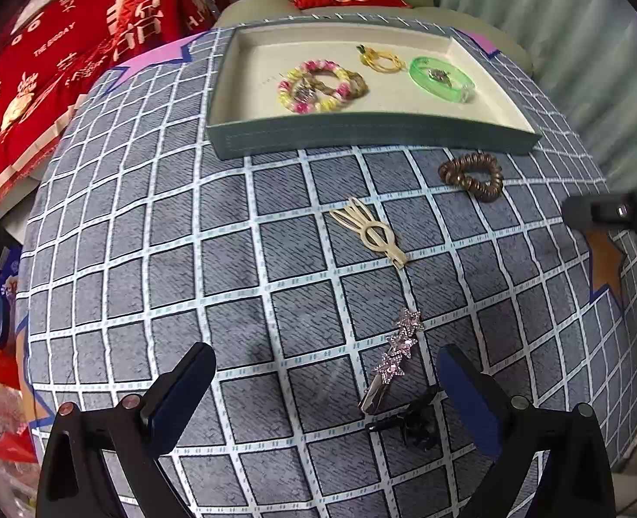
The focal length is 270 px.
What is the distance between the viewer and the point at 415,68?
0.21m

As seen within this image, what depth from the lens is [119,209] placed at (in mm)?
167

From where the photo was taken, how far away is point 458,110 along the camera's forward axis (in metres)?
0.21

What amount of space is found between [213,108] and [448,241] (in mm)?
190

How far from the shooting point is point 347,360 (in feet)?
0.44

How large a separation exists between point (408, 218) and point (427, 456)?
150 millimetres

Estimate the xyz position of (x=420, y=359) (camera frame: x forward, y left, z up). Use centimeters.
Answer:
(13.5, -5.8, -5.6)

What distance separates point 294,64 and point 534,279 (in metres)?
0.30

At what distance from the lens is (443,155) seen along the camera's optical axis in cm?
18.9

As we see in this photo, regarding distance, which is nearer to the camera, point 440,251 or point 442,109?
point 440,251

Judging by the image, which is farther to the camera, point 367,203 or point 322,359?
point 367,203

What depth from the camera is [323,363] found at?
0.441ft

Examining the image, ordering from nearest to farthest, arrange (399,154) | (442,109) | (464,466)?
(464,466), (399,154), (442,109)

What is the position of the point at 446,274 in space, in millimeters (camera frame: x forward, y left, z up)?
(153, -80, -9)

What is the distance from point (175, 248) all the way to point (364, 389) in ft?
0.47

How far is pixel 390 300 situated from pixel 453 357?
0.202 ft

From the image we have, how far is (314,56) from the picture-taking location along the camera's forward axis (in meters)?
0.24

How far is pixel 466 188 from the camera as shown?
16.1 centimetres

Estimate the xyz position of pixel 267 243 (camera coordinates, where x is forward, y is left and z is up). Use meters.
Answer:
(0.157, 0.030, 0.009)

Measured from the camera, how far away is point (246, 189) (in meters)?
0.17

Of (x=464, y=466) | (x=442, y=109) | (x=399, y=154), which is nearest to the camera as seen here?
(x=464, y=466)

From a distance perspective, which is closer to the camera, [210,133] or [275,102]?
[210,133]

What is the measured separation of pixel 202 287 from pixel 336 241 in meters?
0.09
